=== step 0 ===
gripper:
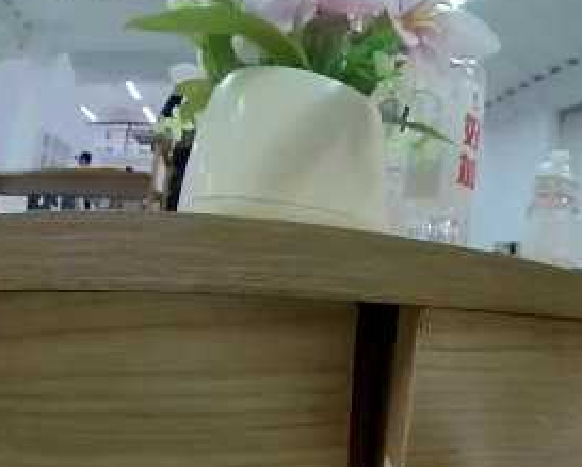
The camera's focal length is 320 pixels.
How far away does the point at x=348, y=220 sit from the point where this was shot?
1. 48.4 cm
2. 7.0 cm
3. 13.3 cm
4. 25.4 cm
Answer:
3. 13.3 cm
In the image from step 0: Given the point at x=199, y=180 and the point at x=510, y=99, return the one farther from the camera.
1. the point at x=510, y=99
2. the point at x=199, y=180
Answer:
1. the point at x=510, y=99
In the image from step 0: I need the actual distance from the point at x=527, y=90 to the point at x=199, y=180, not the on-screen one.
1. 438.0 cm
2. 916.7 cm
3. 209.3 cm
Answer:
1. 438.0 cm
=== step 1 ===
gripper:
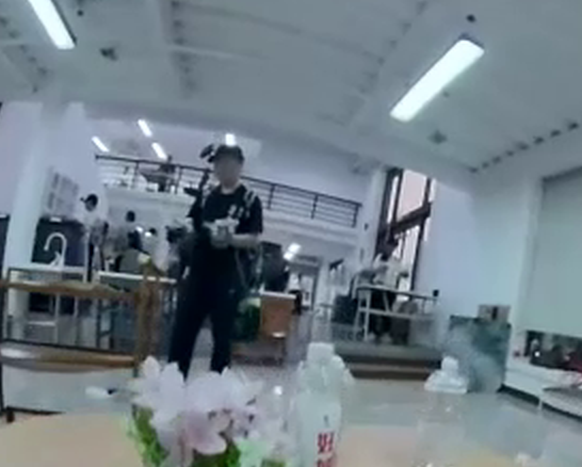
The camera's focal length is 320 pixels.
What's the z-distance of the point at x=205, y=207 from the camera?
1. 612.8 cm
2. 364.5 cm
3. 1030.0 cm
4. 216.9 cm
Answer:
4. 216.9 cm
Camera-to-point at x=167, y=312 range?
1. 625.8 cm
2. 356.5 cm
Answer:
2. 356.5 cm
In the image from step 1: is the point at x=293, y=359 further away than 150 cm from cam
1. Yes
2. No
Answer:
1. Yes
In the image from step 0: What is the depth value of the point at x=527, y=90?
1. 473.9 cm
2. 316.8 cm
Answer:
2. 316.8 cm
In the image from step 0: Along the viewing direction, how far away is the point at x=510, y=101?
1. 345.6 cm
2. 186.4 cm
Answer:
1. 345.6 cm
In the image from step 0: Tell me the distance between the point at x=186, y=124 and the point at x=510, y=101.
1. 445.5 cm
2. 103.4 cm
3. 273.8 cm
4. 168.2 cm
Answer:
1. 445.5 cm
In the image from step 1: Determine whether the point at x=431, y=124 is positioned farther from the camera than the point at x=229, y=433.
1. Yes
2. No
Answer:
1. Yes
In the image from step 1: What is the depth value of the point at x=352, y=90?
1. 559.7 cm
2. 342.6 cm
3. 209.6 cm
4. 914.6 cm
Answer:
2. 342.6 cm
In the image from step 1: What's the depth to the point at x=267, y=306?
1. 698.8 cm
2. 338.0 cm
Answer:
2. 338.0 cm
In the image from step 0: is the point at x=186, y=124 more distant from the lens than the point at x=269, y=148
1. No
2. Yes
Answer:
2. Yes
